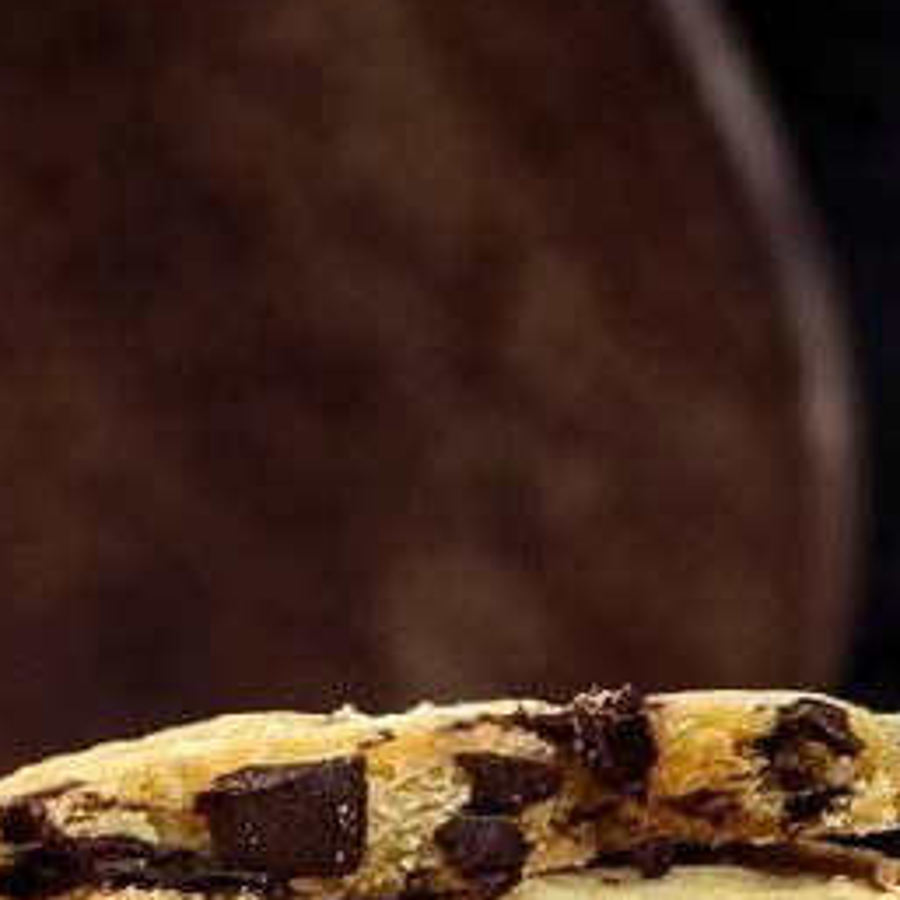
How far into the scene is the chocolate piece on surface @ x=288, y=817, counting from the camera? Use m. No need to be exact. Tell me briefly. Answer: The chocolate piece on surface @ x=288, y=817 sits 0.37 metres from the camera.
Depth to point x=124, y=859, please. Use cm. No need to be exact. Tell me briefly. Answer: The camera sees point x=124, y=859 at a depth of 36 centimetres.
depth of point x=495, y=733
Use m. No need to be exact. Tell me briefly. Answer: The estimated depth of point x=495, y=733 from the camera is 0.37 metres.
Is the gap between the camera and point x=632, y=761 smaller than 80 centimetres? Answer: Yes.
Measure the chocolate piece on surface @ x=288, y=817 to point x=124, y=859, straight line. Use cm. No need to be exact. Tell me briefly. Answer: Taking depth into account, the chocolate piece on surface @ x=288, y=817 and point x=124, y=859 are 1 centimetre apart.
